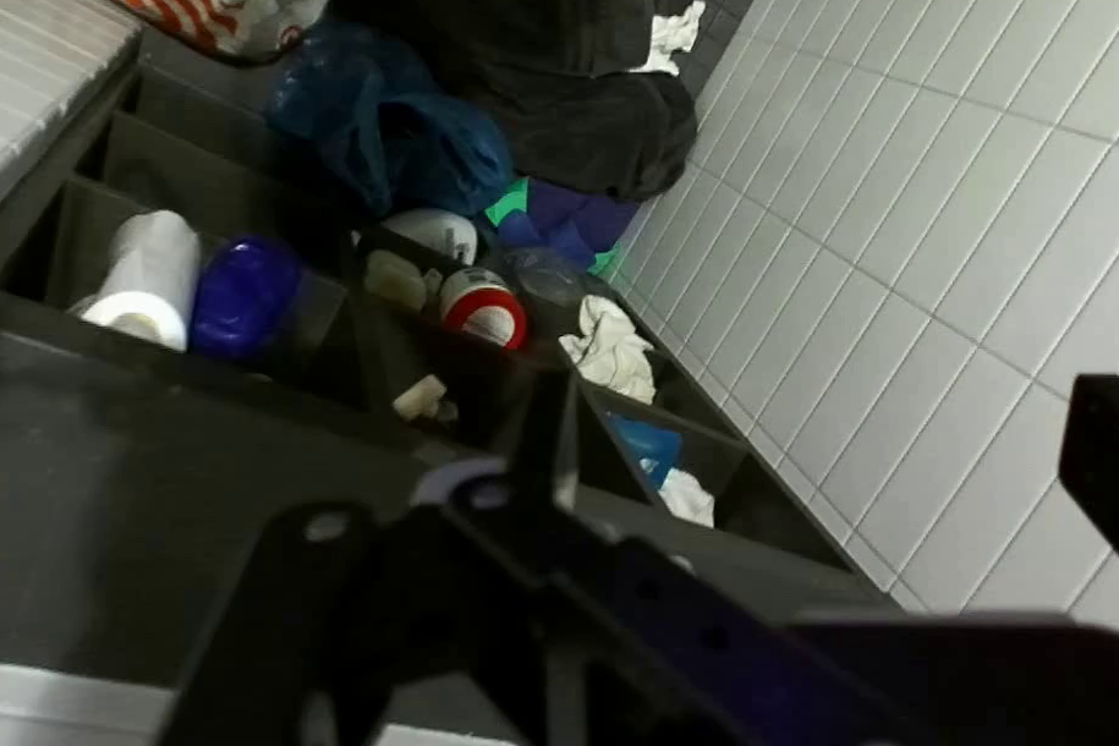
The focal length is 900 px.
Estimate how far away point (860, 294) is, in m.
1.08
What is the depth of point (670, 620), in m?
0.09
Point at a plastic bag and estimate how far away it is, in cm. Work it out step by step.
Pixel: (406, 142)
Opposite edges: (299, 51), (481, 211)
Span in the image = √((481 - 299)² + (211 - 51)²) = 242 px
True span ≈ 33.4 cm
Depth = focal length · true span / span in the image = 900 · 33.4 / 242 = 124.2 cm
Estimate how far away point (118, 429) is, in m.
0.50
